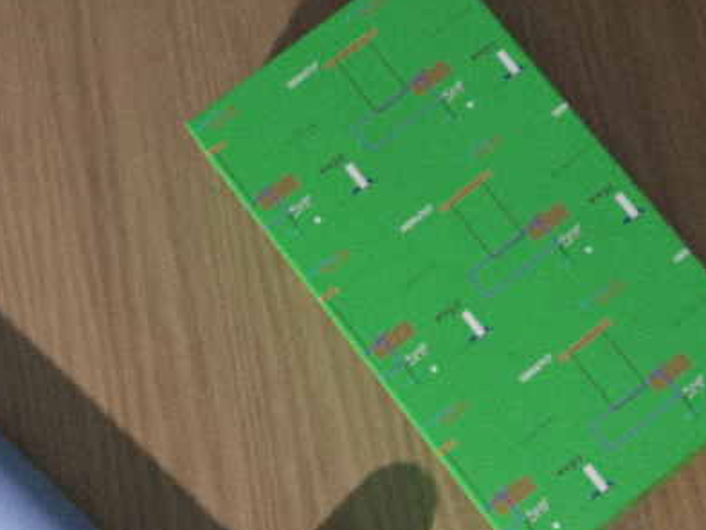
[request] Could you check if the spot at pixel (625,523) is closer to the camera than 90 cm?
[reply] Yes
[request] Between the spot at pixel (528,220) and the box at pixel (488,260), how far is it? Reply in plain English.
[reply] In the real scene, the box at pixel (488,260) and the spot at pixel (528,220) are separated by 1.7 cm, point to point.
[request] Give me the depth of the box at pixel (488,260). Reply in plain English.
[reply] The box at pixel (488,260) is at a depth of 57.7 cm.
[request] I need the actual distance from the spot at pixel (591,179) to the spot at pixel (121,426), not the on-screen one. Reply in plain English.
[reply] The spot at pixel (591,179) and the spot at pixel (121,426) are 17.0 cm apart.
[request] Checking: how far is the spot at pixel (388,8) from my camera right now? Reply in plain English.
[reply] The spot at pixel (388,8) sits 60.0 cm from the camera.
